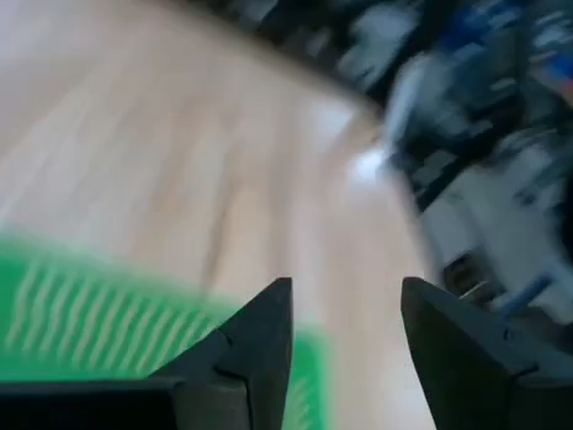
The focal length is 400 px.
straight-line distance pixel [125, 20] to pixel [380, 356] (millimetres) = 434
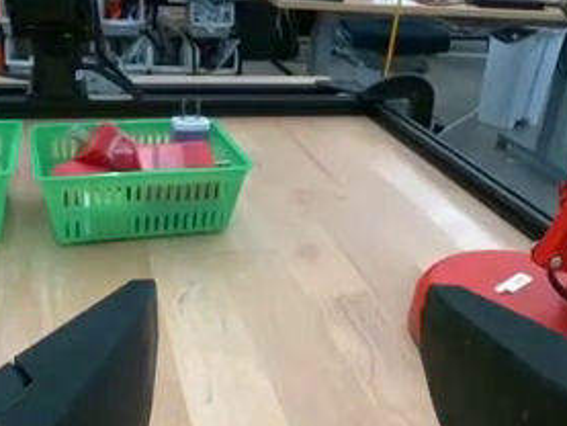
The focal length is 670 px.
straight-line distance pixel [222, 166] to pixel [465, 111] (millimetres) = 3476
